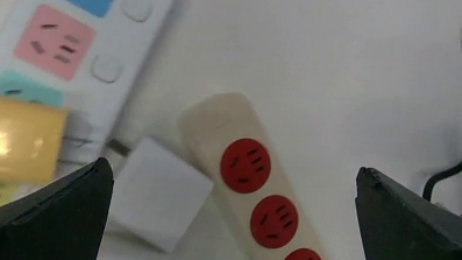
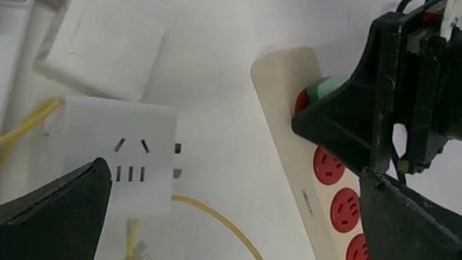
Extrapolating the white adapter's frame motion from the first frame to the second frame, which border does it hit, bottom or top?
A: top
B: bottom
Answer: A: top
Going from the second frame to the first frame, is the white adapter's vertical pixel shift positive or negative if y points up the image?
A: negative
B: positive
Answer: A: negative
